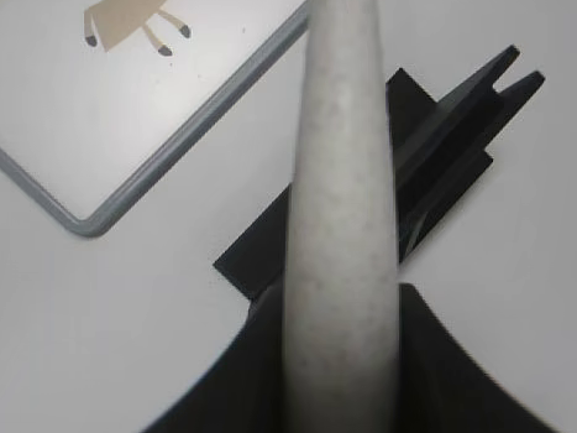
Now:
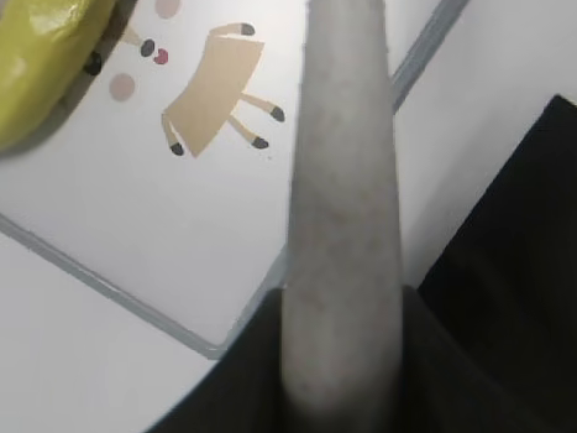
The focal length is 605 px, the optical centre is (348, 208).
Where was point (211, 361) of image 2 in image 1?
[72, 235]
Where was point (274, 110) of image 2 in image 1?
[183, 28]
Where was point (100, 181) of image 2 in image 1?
[12, 52]
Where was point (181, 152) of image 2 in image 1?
[94, 44]
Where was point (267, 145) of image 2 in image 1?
[171, 54]
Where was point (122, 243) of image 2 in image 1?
[16, 110]
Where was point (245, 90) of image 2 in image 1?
[162, 7]
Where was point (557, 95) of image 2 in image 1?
[401, 68]
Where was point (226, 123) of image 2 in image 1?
[140, 29]
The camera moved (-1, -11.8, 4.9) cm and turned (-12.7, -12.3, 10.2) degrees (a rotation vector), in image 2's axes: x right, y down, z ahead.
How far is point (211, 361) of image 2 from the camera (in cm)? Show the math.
Match in image 1: (72, 235)
Lens distortion: small
Without the rotation = (72, 235) rotated by (12.7, 12.3, -10.2) degrees = (212, 137)
Shift in y = 137 - 361 = -224 px
Pixels from centre = 137 - 208 = -71 px
Depth = (focal length * move down - pixels from centre * move ahead) / shift = (605 * (-11.8) - (-71) * 4.9) / (-224) = (-7139 - (-347.9)) / (-224) = -6791.1 / (-224) = 30.3 cm
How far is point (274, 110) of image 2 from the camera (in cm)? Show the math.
Match in image 1: (183, 28)
Lens distortion: small
Without the rotation = (183, 28) rotated by (12.7, 12.3, -10.2) degrees = (265, -96)
Shift in y = -96 - 110 = -206 px
Pixels from centre = -96 - 208 = -304 px
Depth = (focal length * move down - pixels from centre * move ahead) / shift = (605 * (-11.8) - (-304) * 4.9) / (-206) = (-7139 - (-1489.6)) / (-206) = -5649.4 / (-206) = 27.4 cm
